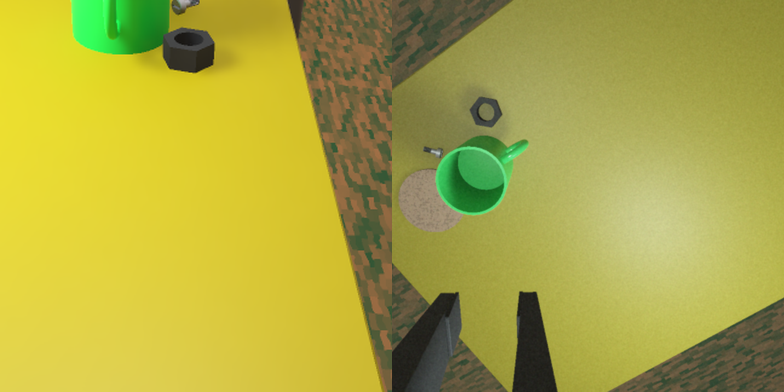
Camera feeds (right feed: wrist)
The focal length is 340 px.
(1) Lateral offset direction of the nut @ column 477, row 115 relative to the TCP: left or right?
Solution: left
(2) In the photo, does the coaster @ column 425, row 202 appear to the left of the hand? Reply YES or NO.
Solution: YES.
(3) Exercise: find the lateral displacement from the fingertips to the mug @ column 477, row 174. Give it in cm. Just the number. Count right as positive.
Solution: -7.7
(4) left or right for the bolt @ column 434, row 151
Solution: left
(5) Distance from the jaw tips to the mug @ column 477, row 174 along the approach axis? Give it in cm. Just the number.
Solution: 39.3
